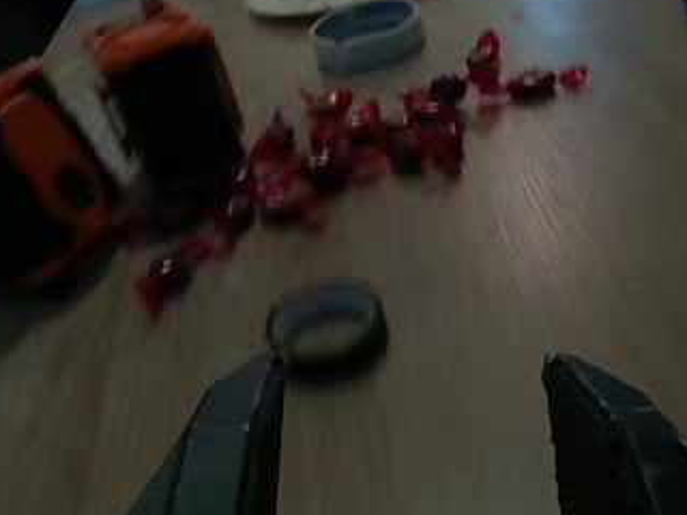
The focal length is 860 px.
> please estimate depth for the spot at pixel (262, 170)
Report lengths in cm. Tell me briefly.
The spot at pixel (262, 170) sits 44.9 cm from the camera.
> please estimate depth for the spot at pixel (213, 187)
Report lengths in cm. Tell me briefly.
The spot at pixel (213, 187) sits 43.8 cm from the camera.
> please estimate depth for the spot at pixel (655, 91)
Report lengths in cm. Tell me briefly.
The spot at pixel (655, 91) sits 42.9 cm from the camera.
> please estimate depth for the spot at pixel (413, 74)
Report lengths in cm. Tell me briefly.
The spot at pixel (413, 74) sits 52.2 cm from the camera.
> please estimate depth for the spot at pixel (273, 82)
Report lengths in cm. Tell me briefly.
The spot at pixel (273, 82) sits 56.5 cm from the camera.
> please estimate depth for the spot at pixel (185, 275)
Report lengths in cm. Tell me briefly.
The spot at pixel (185, 275) sits 39.0 cm from the camera.
